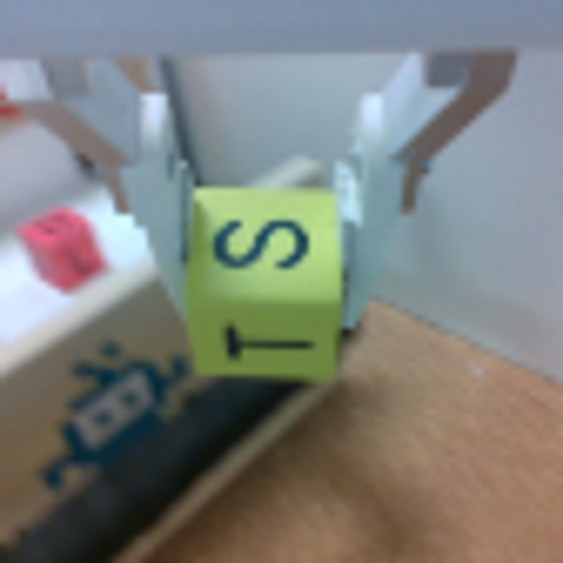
Compare the depth of the spot at [144, 311] and the spot at [237, 425]. Which is farther? the spot at [144, 311]
Compute the norm of the vector from the spot at [465, 298] to the spot at [237, 425]. around 0.265 metres
The spot at [499, 197]: less than 0.3 metres from camera? Write 1 for yes and 0 for no. 0
depth check: the spot at [539, 224] vs the spot at [465, 298], which is farther the spot at [465, 298]
How far does the camera sit from the spot at [284, 385]? around 0.313 metres
depth from camera for the spot at [144, 445] around 0.280 metres
